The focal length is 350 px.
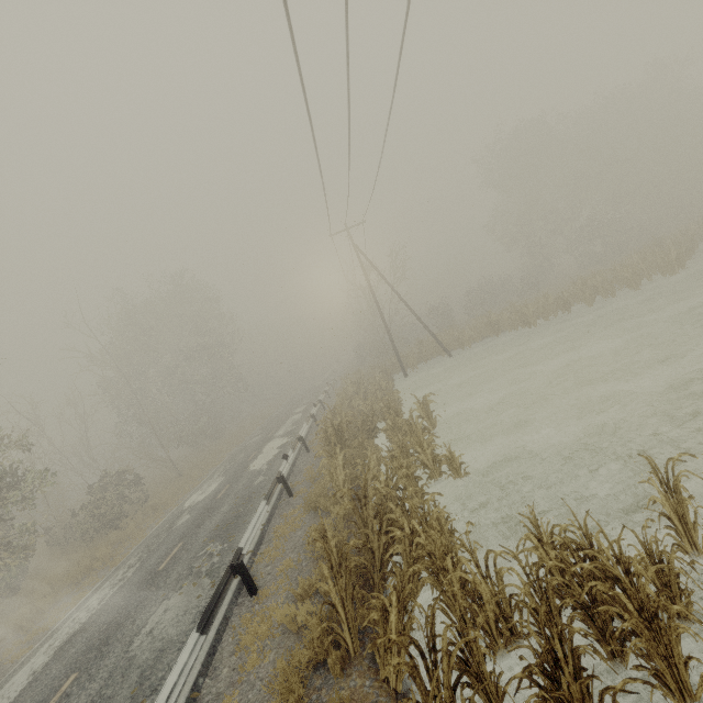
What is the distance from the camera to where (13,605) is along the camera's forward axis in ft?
49.3

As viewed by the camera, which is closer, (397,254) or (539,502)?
(539,502)

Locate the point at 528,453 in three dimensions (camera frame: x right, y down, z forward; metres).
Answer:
(5.04, 2.88, 9.98)

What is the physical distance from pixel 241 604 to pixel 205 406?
34.8m

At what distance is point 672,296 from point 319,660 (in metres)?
21.2

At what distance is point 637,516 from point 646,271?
20.9m

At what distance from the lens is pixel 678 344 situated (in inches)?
478

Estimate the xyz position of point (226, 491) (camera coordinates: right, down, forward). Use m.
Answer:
(-6.05, 6.80, 17.06)

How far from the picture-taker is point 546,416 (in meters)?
11.6

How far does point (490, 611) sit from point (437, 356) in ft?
84.5

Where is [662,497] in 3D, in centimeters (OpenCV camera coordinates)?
(435, 203, 491)

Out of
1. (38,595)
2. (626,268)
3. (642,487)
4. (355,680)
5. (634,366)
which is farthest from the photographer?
(626,268)

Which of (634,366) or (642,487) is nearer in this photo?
(642,487)

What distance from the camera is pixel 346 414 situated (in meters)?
15.8

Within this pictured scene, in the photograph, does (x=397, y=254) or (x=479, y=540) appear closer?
(x=479, y=540)

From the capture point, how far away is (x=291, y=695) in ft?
16.9

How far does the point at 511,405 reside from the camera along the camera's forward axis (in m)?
13.8

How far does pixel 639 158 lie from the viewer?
34688 millimetres

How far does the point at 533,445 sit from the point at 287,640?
7952mm

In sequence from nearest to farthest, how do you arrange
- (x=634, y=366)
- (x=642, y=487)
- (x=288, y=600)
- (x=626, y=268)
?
1. (x=642, y=487)
2. (x=288, y=600)
3. (x=634, y=366)
4. (x=626, y=268)

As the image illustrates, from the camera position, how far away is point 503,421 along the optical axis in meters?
12.8

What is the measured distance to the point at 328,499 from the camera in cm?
1083
